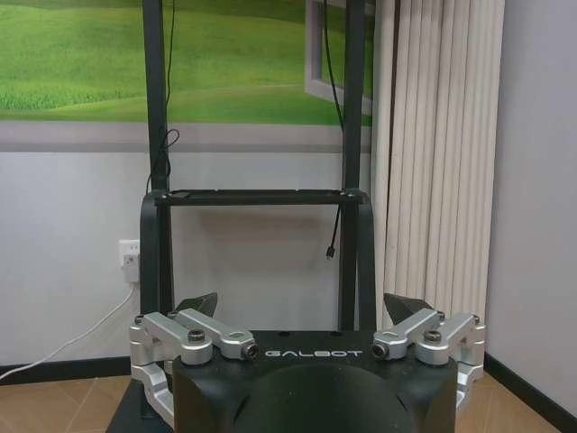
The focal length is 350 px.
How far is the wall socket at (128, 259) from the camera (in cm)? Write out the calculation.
Real size ≈ 12.4 cm
Edges: (128, 240), (128, 282)
Apparent size = 282 − 240 = 42 px
Depth = focal length × real size / apparent size = 350 × 12.4 / 42 = 103.3 cm
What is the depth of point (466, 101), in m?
0.969
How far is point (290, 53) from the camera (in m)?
1.015
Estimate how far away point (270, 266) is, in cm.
111.2
